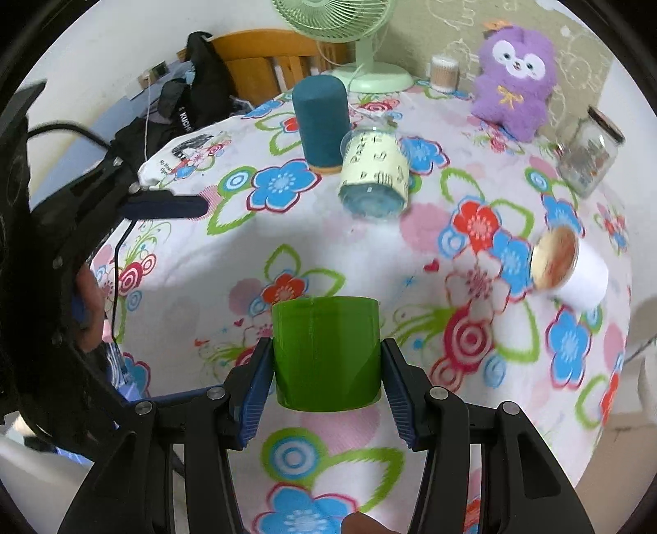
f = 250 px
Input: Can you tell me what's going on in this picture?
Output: A black gripper holds a green cup over a table with a colourful floral cloth, where jars, a blue cup-like container, a purple plush toy and a green fan also sit.
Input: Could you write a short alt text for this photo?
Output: A black two-jawed gripper holding a green cup above a flower-patterned tablecloth.
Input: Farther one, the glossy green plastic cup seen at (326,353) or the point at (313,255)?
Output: the point at (313,255)
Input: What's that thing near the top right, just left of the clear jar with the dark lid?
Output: It's a fuzzy purple plush toy with a white face and a small yellow bow.
